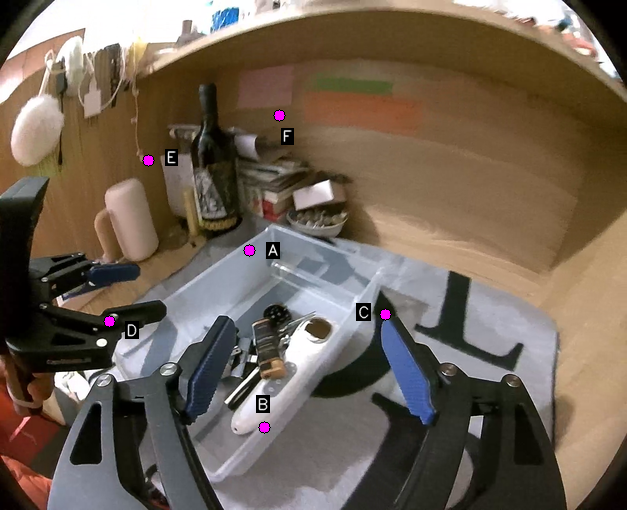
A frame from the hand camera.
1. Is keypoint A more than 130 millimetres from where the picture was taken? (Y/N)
Y.
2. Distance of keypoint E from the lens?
391 millimetres.
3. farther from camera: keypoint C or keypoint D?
Keypoint C.
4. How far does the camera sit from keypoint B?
133 millimetres.
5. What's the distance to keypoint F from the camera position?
430 millimetres.
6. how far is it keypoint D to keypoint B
126 millimetres.
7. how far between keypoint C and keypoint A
194 millimetres.
